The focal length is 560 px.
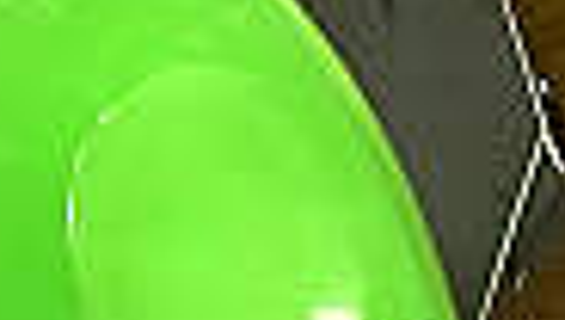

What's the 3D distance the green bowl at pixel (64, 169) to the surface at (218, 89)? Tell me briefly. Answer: About 6.1 cm apart.
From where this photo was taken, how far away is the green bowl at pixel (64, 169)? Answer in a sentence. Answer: It's 18.6 cm away.
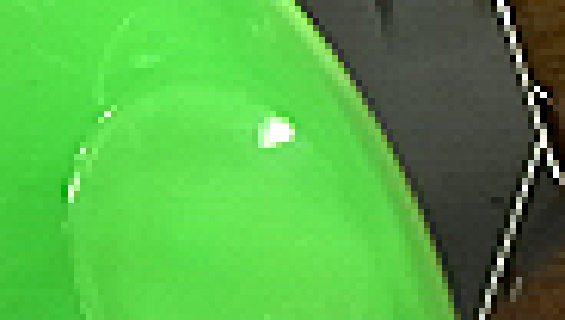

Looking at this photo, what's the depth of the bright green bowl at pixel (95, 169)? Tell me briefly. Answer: Depth: 18.9 cm.
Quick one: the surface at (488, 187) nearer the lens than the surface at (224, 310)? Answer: nope
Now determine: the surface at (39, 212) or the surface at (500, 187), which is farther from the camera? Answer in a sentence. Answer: I'd go with the surface at (500, 187).
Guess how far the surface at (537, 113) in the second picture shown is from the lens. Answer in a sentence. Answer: It's 41.9 cm away.
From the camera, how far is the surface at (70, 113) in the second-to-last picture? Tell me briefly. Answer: Close to 18.1 cm.
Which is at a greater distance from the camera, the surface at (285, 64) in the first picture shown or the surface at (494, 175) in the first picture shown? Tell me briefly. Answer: Farther: the surface at (494, 175) in the first picture shown
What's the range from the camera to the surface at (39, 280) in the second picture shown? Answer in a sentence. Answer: It's about 19.2 cm away.
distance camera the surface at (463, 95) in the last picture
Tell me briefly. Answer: About 44.0 cm.
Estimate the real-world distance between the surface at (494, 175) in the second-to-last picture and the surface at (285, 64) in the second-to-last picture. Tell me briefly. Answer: roughly 33.2 cm
